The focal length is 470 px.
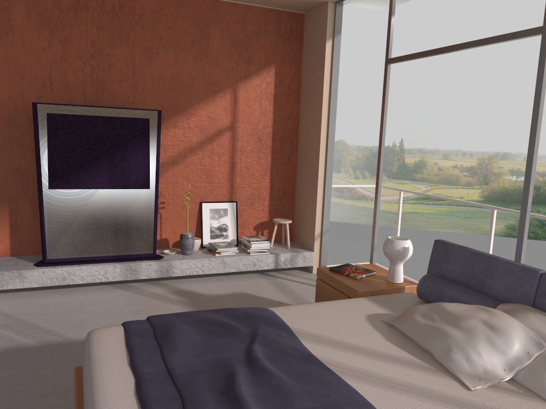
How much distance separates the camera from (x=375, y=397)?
1.99 metres

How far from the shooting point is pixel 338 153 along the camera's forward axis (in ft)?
73.3

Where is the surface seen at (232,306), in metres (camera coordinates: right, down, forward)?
(-0.39, 0.98, 4.54)

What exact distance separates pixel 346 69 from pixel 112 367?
21.2 m

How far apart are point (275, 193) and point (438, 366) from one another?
3933 millimetres

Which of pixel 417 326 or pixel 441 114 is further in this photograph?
pixel 441 114

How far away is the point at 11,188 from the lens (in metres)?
4.85

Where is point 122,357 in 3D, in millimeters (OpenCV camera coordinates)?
(-711, 727, 2241)

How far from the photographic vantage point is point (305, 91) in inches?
230

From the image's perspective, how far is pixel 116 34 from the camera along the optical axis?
5023 millimetres

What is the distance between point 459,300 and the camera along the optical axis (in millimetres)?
2865

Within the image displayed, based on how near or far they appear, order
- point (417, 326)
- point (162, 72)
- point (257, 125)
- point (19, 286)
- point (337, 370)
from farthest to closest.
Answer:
1. point (257, 125)
2. point (162, 72)
3. point (19, 286)
4. point (417, 326)
5. point (337, 370)

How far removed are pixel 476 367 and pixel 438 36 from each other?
20940 mm

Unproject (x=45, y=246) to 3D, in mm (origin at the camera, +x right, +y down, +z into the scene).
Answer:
(-2228, 409, 4623)

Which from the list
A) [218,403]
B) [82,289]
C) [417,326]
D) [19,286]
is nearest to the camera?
[218,403]

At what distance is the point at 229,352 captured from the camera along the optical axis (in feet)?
7.42

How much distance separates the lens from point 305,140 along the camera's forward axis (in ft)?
19.3

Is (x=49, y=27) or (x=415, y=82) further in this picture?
(x=415, y=82)

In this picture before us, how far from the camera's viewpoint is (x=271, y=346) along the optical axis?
235 centimetres

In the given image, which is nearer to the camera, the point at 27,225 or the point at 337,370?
the point at 337,370

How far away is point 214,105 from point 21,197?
2.31 meters

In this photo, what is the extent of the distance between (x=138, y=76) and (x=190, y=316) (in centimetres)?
335

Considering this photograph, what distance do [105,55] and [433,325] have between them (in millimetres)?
4256
